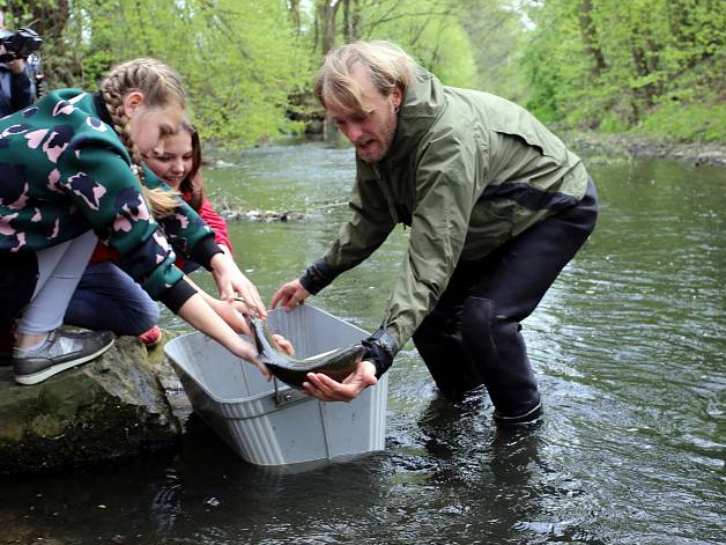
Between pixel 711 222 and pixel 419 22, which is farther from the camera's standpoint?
pixel 419 22

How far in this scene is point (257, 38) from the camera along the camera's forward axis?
14596 mm

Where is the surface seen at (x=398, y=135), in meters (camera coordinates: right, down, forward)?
(0.12, -0.47, 2.96)

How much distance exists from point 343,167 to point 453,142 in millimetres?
13032

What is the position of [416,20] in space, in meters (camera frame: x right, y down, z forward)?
(2.07, -9.68, 33.29)

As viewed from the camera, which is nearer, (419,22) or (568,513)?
(568,513)

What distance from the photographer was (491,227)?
10.5ft

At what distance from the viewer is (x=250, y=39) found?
46.9 ft

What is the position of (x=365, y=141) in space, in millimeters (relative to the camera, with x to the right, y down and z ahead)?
(10, -446, 2964)

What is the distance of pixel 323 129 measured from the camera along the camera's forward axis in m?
28.7

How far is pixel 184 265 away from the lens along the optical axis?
141 inches

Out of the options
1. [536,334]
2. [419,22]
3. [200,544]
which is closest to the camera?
[200,544]

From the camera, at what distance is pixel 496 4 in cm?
3433

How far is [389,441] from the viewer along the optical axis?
11.1 feet

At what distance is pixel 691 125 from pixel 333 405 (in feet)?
50.8

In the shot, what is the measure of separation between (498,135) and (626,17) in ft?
56.3

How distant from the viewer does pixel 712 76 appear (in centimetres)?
1772

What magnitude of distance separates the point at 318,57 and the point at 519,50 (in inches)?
363

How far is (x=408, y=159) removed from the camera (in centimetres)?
305

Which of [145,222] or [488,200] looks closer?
[145,222]

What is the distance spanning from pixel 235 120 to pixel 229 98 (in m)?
0.40

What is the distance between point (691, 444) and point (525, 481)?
0.72 m

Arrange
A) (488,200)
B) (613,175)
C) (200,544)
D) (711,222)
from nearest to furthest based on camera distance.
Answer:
(200,544), (488,200), (711,222), (613,175)
